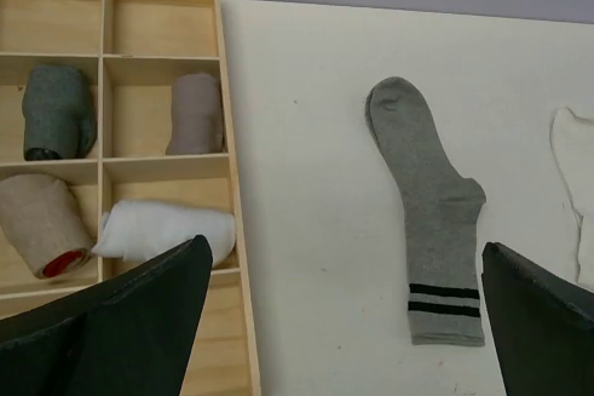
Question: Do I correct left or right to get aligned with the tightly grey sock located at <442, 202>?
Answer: Right

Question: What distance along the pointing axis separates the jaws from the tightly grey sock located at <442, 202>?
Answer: 25.0cm

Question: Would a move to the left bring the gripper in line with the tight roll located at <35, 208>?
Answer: Yes

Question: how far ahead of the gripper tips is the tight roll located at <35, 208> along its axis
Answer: 14.5cm

